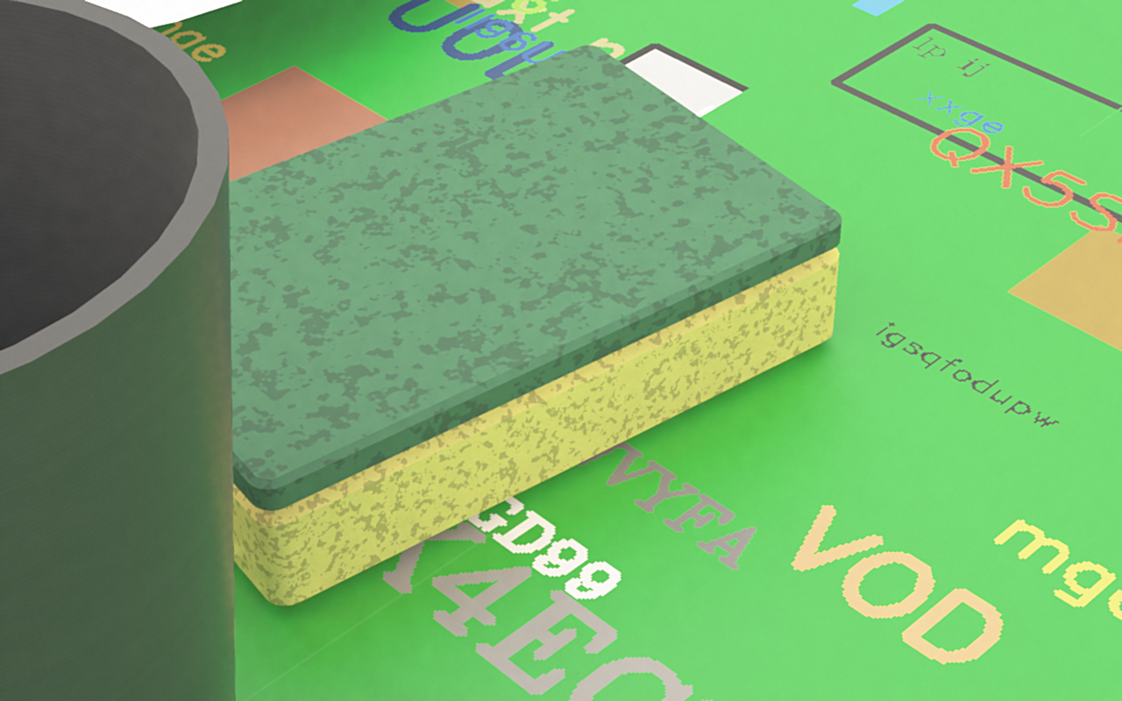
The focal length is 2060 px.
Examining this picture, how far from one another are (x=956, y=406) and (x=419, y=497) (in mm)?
91

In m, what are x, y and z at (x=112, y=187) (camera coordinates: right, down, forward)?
(-0.051, -0.019, 0.234)

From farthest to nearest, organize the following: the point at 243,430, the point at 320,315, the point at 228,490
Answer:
the point at 320,315
the point at 243,430
the point at 228,490

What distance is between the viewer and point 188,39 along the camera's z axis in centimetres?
42.8

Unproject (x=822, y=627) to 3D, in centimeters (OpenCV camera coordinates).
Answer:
(3.8, 4.0, 29.5)

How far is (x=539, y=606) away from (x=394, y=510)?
25mm

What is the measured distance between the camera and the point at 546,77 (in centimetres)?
36.4

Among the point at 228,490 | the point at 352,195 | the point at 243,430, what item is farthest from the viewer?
the point at 352,195

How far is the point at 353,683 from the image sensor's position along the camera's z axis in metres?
0.289

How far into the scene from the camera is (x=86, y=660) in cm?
20.7

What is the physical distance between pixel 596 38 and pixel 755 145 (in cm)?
5.1

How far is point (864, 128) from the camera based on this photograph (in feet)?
1.302

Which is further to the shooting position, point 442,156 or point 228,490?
point 442,156

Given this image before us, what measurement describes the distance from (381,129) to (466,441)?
7.3cm

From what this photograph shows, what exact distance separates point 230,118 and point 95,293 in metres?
0.164

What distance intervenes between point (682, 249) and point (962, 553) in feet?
0.209

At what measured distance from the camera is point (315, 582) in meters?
0.298

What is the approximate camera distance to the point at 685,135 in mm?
349

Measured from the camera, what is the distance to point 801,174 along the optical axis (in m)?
0.385

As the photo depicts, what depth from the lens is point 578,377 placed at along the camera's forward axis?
0.311 metres

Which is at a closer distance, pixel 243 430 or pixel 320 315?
pixel 243 430

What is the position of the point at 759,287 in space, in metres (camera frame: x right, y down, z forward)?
(0.031, -0.010, 0.327)
